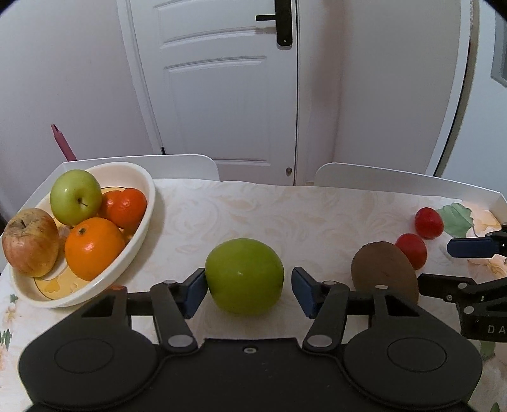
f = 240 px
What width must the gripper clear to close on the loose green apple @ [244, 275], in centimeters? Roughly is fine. 5 centimeters
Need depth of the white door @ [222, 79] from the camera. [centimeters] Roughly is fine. 95 centimeters
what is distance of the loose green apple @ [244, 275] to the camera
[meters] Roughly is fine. 0.13 meters
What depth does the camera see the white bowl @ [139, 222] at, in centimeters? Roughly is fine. 20 centimeters
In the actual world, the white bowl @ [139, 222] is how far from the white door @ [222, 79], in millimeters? 1001 millimeters
